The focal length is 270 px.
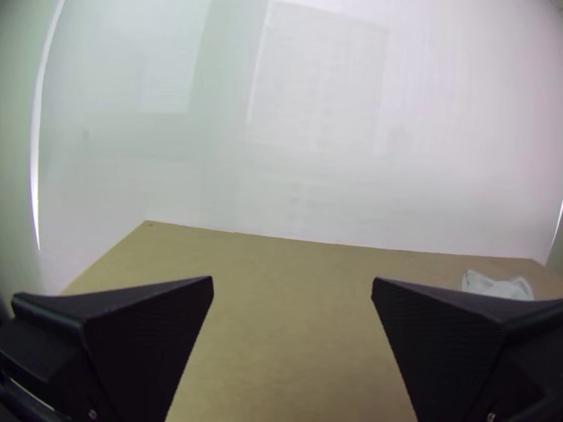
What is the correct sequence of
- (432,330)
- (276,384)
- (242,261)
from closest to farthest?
(432,330) → (276,384) → (242,261)

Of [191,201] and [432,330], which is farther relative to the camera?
[191,201]

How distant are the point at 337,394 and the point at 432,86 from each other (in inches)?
25.61

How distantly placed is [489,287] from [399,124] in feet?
1.307

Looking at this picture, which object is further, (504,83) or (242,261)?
(504,83)

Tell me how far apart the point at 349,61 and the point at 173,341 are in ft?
1.930

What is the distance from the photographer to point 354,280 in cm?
43.2

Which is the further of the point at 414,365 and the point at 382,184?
the point at 382,184

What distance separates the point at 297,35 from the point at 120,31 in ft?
1.356

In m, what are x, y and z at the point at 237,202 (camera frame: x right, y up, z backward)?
(-0.092, 0.019, -0.561)

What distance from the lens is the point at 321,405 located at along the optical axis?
19.0 centimetres

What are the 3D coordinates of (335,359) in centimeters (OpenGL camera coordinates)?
(5.6, -15.8, -25.1)

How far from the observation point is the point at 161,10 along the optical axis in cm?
43.5

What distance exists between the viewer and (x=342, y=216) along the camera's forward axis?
58.6 cm

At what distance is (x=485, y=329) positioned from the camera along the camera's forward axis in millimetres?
42

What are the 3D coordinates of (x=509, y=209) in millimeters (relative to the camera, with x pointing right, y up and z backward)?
(715, 9, -627)

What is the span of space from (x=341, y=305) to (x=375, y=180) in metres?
0.322

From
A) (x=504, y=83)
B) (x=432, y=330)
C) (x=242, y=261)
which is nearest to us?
(x=432, y=330)

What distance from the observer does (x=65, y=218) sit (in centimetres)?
53.6

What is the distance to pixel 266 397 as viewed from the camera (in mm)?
196

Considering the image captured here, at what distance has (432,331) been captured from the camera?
63 mm

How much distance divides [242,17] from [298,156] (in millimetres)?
334

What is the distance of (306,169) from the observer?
0.555 meters
